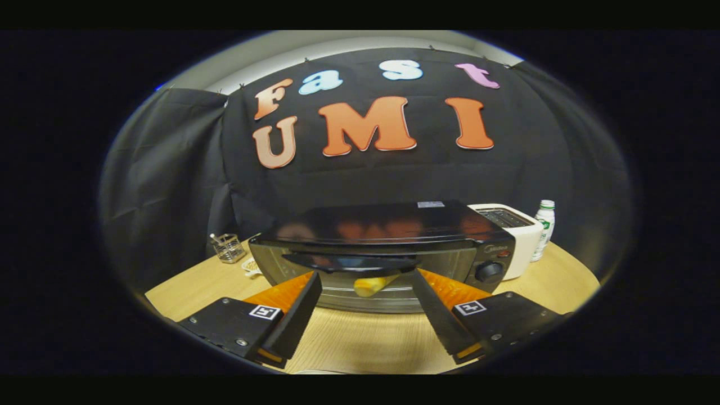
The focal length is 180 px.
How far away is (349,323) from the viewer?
26.7cm

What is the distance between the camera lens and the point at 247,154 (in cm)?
73.0

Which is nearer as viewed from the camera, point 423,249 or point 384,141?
point 423,249

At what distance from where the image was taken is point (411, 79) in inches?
19.01

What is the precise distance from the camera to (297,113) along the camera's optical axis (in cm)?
61.6

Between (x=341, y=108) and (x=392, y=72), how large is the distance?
263mm

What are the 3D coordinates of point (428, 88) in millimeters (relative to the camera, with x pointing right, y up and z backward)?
(227, 488, -483)

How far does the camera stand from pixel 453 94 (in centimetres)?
47.0

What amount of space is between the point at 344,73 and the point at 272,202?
29.13 inches

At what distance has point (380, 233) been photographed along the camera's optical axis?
245 millimetres

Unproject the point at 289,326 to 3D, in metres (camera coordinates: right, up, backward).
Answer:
(-0.039, -0.071, -0.066)

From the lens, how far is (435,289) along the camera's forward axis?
0.340ft

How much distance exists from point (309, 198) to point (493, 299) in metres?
0.743

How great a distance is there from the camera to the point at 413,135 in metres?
0.560

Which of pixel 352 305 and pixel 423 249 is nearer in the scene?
pixel 423 249

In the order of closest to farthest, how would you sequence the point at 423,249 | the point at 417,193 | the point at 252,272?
the point at 423,249 → the point at 252,272 → the point at 417,193

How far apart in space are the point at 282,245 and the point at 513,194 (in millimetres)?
773

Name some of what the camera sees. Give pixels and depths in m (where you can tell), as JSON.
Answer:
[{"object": "white toaster", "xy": [515, 231], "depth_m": 0.249}, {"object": "bottle", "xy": [548, 225]}, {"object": "wooden table", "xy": [365, 343]}, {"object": "toaster oven", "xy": [388, 247], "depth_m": 0.205}]
